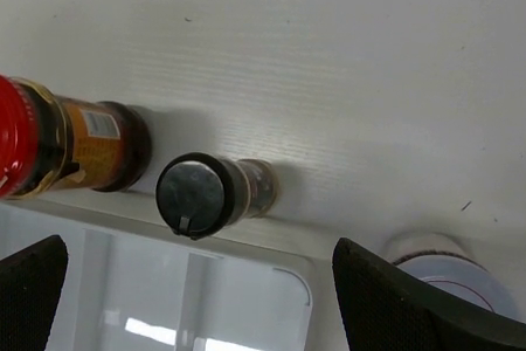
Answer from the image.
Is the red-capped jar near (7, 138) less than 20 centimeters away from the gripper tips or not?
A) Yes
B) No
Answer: A
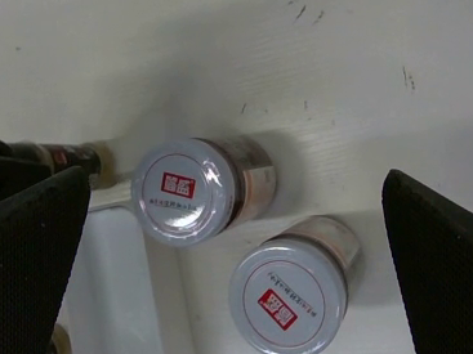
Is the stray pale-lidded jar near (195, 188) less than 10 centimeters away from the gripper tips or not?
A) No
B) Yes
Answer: A
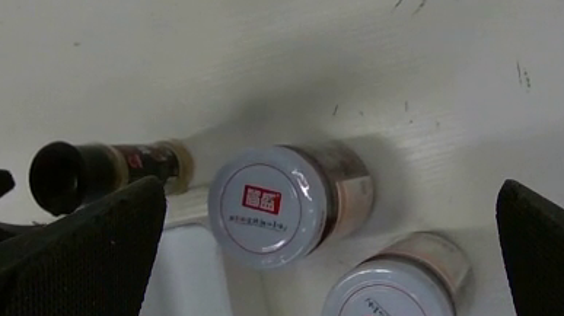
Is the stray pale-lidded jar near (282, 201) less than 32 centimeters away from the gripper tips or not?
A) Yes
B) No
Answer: A
